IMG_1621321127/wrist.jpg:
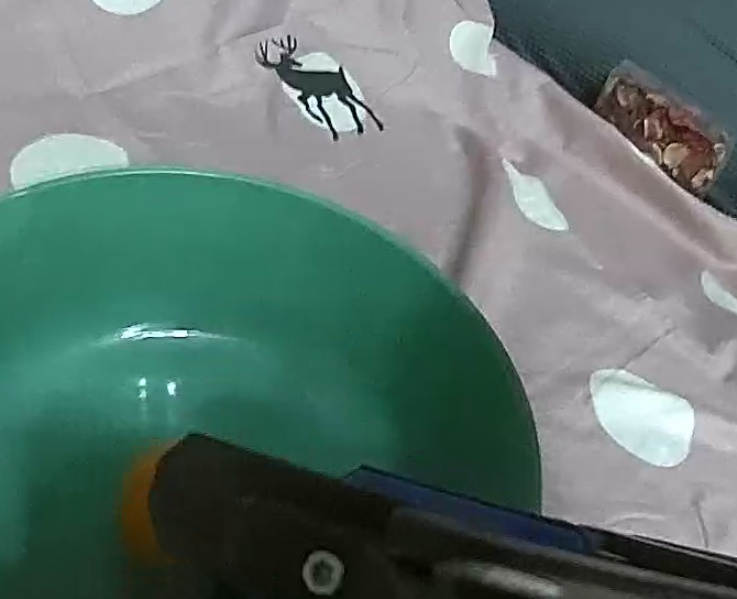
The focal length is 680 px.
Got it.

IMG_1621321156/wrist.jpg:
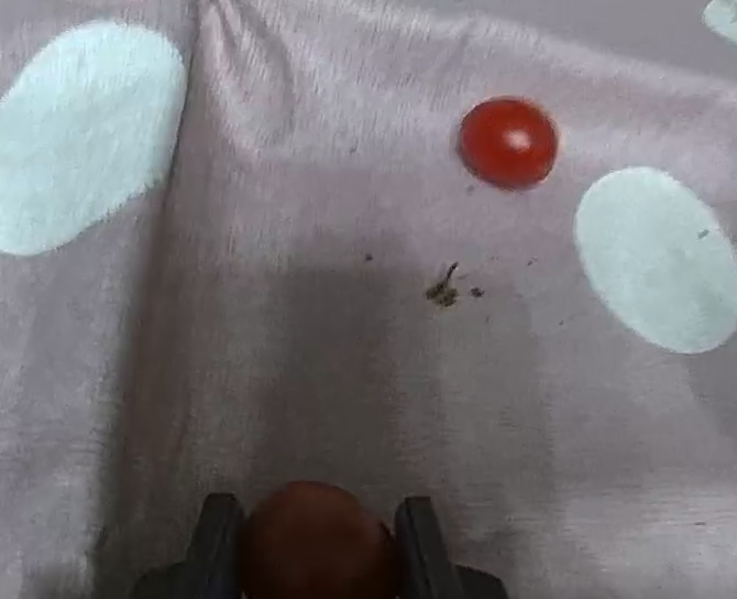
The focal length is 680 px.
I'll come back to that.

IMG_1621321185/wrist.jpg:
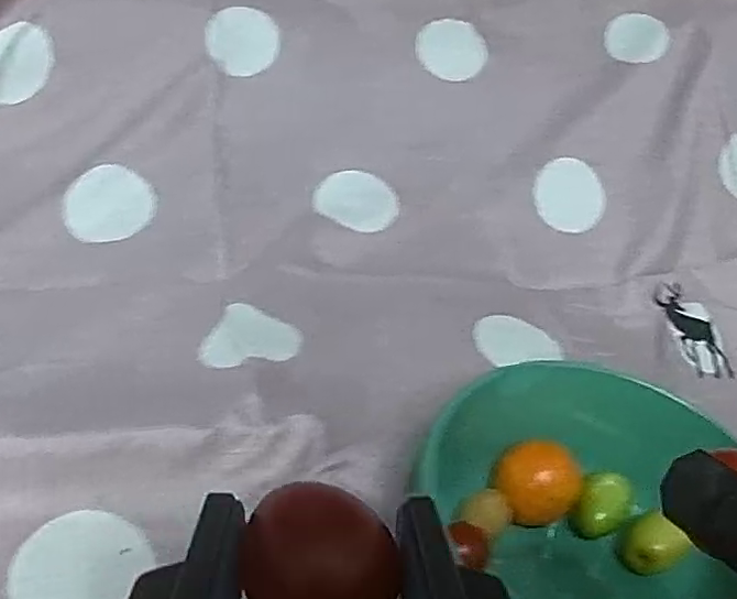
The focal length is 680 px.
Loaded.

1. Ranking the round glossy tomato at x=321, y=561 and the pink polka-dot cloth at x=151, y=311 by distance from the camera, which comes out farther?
For the round glossy tomato at x=321, y=561 versus the pink polka-dot cloth at x=151, y=311, the deeper object is the pink polka-dot cloth.
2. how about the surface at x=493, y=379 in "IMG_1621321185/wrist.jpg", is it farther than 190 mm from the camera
yes
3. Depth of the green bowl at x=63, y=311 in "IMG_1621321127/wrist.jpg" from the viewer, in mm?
The distance from the camera to the green bowl at x=63, y=311 in "IMG_1621321127/wrist.jpg" is 239 mm.
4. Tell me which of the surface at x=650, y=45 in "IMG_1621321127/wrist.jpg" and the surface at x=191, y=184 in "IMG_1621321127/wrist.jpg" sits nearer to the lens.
Of the two, the surface at x=650, y=45 in "IMG_1621321127/wrist.jpg" and the surface at x=191, y=184 in "IMG_1621321127/wrist.jpg", the one nearest the camera is the surface at x=191, y=184 in "IMG_1621321127/wrist.jpg".
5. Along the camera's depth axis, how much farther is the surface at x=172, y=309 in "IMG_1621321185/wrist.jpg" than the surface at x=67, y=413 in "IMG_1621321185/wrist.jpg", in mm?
Depth-wise, the surface at x=172, y=309 in "IMG_1621321185/wrist.jpg" exceeds the surface at x=67, y=413 in "IMG_1621321185/wrist.jpg" by 111 mm.
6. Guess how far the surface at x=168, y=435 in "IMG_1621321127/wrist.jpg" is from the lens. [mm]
Seen from the camera, the surface at x=168, y=435 in "IMG_1621321127/wrist.jpg" lies at a depth of 246 mm.
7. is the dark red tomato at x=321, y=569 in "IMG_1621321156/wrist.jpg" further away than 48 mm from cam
yes
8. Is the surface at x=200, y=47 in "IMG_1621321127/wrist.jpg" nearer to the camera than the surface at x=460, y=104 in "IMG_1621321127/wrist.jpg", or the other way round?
Comparing how far the surface at x=460, y=104 in "IMG_1621321127/wrist.jpg" and the surface at x=200, y=47 in "IMG_1621321127/wrist.jpg" are from the camera, the nearer is the surface at x=200, y=47 in "IMG_1621321127/wrist.jpg".
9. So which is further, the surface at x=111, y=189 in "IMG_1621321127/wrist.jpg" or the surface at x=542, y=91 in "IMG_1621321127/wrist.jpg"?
Between the surface at x=542, y=91 in "IMG_1621321127/wrist.jpg" and the surface at x=111, y=189 in "IMG_1621321127/wrist.jpg", the one that lies farther from the camera is the surface at x=542, y=91 in "IMG_1621321127/wrist.jpg".
